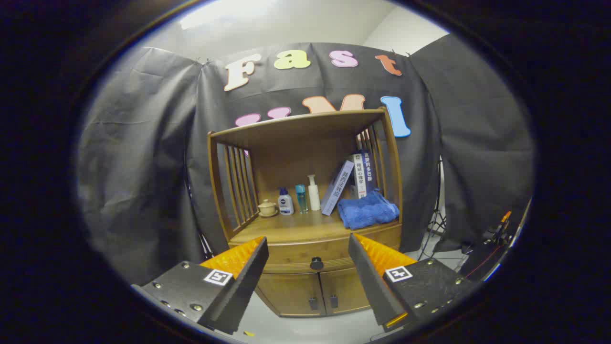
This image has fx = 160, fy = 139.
1. farther from camera: the spot at (x=344, y=89) or the spot at (x=369, y=181)?
My answer is the spot at (x=344, y=89).
2. Estimate how far from the lens the spot at (x=241, y=277) is.
About 6.8 cm from the camera.
3. What's the range from the camera to the spot at (x=227, y=104)?
Depth: 76.7 cm.
4. Distance of the spot at (x=241, y=277) relative to the spot at (x=252, y=111)?
Straight line: 92.4 cm.
5. Tell me if the spot at (x=438, y=166) is nearer to the camera than 60 cm.
nope
6. Along the viewing direction, how far away is the spot at (x=252, y=111)?
I'd say 78.4 cm.
7. Could you estimate how far the spot at (x=214, y=246) is from the camera?
Around 71.5 cm.
